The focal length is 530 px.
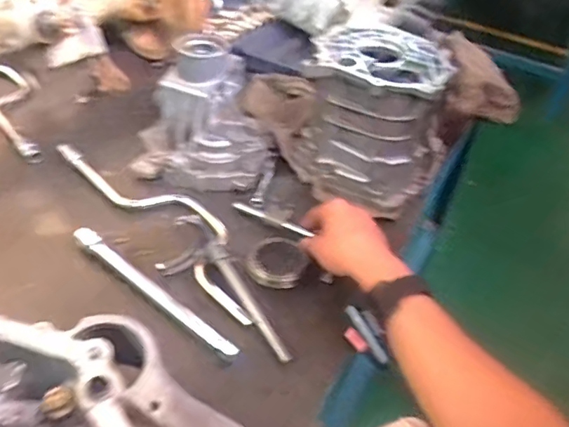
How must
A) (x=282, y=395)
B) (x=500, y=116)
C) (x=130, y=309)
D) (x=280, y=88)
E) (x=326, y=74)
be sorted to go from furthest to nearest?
1. (x=280, y=88)
2. (x=500, y=116)
3. (x=326, y=74)
4. (x=130, y=309)
5. (x=282, y=395)

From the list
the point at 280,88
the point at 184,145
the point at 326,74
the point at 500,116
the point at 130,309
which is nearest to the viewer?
the point at 130,309

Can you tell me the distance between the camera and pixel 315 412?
49.3cm

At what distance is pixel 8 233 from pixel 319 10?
61.5 cm

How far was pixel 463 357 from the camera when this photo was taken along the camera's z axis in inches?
18.43

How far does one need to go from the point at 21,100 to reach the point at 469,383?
30.02 inches

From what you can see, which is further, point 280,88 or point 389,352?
point 280,88

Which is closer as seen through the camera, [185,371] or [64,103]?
[185,371]

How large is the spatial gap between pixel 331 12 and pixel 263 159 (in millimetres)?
317

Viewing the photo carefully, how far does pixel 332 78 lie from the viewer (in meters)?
0.65

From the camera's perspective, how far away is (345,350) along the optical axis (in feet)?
1.75

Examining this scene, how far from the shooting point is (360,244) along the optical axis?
1.769 feet

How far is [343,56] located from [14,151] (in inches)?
18.12

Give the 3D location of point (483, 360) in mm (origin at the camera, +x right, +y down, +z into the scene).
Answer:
(174, 128, 463)

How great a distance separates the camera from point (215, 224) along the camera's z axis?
26.04 inches

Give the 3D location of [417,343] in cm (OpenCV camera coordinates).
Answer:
(12.1, 11.8, 48.3)

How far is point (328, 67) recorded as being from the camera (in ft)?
2.17

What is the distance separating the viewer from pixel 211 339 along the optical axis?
53.4 centimetres

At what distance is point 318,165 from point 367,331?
0.28 metres

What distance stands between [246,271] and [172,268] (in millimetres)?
85

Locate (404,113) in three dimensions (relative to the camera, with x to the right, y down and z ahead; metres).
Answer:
(0.150, -0.125, 0.665)

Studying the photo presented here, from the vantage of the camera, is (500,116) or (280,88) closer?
(500,116)

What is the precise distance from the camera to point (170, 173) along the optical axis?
711 mm
